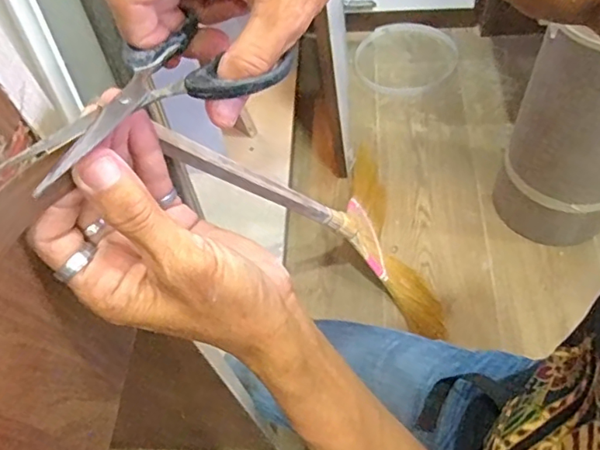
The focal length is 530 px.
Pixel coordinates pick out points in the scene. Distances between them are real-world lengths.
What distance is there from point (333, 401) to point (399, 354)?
13.37 inches

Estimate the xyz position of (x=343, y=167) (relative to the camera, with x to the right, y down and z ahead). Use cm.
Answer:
(9.3, -12.4, 112.3)

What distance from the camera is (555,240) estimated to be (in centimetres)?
101.1

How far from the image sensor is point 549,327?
907mm

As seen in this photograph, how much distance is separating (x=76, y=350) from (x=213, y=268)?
0.100 metres

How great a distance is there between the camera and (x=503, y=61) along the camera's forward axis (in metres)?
1.260

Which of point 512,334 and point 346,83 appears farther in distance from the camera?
point 346,83

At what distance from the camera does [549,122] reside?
0.784 m

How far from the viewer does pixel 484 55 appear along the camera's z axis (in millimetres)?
1275

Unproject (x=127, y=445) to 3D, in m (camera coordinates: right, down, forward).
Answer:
(-0.275, 0.353, 0.848)

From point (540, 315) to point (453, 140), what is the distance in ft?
1.437

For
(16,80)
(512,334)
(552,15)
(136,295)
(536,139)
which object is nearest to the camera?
(16,80)

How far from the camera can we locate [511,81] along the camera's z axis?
123.0 cm

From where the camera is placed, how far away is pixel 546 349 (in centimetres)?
88.9

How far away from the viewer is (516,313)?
0.929 metres

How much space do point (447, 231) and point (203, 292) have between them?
860mm

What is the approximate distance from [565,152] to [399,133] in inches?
17.14

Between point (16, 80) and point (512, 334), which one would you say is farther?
point (512, 334)

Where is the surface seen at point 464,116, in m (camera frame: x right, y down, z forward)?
(0.377, -0.248, 1.198)

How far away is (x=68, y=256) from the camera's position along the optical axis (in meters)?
0.234

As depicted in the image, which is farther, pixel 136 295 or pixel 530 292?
pixel 530 292

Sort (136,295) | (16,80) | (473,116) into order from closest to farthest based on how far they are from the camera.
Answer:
(16,80) → (136,295) → (473,116)

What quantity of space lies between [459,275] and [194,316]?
32.01 inches
